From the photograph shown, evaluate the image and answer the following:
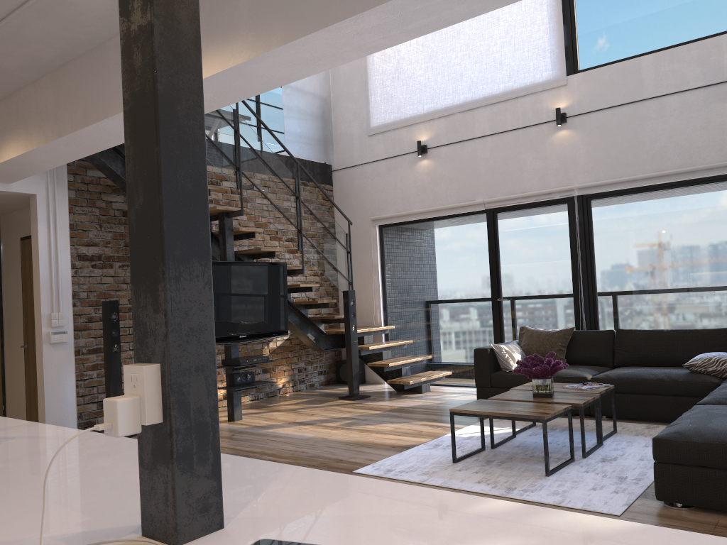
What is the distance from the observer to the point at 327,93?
8495 millimetres

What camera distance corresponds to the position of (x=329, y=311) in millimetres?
8345

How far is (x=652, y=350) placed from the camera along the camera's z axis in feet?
18.3

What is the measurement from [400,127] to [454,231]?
4.99 ft

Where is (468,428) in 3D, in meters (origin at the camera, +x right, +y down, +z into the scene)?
(0.85, 1.18, 5.07)

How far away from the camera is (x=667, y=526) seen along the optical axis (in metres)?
2.82

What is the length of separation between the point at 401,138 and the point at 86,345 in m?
4.38

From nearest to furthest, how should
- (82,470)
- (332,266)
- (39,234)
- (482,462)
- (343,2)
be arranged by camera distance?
(82,470)
(343,2)
(482,462)
(39,234)
(332,266)

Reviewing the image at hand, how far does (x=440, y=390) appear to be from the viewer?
23.7ft

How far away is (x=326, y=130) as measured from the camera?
8426mm

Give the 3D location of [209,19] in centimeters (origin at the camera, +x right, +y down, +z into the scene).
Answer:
(-75, -128, 307)

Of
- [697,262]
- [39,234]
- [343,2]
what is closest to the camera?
[343,2]

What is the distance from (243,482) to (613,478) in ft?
9.28

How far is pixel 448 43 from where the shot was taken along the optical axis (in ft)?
24.3

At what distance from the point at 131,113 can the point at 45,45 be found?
3.16m

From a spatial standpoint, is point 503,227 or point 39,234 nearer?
point 39,234

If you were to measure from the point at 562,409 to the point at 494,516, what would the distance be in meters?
2.98

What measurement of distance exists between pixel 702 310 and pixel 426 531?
5.74 m

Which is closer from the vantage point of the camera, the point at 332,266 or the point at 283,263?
the point at 283,263

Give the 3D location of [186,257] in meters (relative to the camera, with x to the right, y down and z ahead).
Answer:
(-0.30, -0.04, 1.06)

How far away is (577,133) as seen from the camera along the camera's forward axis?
6.50 m

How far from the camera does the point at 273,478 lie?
138cm

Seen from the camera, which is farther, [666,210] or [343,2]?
[666,210]
